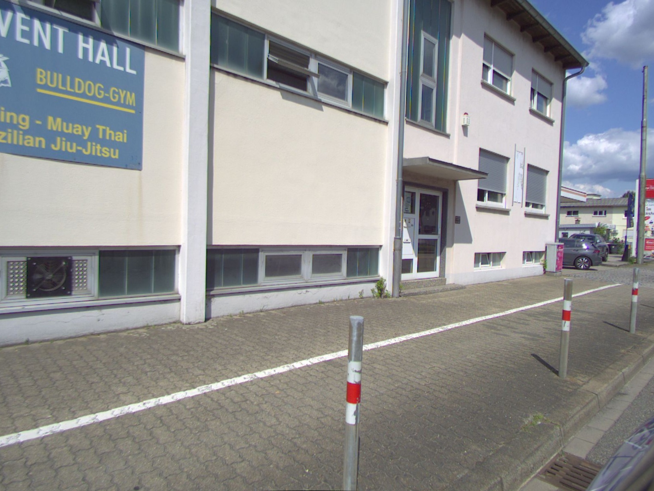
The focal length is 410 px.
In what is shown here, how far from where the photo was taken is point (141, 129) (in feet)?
16.3

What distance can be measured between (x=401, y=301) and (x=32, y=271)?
5.79 metres

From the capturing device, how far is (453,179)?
10172 mm

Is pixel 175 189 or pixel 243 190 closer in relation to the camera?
pixel 175 189

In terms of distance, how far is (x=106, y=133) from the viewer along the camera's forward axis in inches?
185

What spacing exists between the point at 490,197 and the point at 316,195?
684 cm

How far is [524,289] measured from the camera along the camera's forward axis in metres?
10.2

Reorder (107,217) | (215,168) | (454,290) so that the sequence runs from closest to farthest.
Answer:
(107,217)
(215,168)
(454,290)

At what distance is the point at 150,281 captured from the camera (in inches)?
203

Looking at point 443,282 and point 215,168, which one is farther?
point 443,282

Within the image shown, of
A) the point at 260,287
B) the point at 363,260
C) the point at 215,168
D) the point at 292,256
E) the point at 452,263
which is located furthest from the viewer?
the point at 452,263

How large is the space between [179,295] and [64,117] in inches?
96.3

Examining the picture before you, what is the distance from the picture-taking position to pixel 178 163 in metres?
5.34

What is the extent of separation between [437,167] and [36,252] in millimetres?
7267

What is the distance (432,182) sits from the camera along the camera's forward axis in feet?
31.2

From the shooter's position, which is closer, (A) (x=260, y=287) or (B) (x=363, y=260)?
(A) (x=260, y=287)

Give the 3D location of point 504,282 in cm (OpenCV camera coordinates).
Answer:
(491, 100, 1147)

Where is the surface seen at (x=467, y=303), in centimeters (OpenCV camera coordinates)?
(271, 107, 796)

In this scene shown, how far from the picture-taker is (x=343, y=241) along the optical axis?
7.56m

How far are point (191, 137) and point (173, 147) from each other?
0.26 metres

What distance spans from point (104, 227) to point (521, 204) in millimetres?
11884

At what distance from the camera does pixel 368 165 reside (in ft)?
26.0

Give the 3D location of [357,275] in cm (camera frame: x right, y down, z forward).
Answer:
(60, 56, 793)
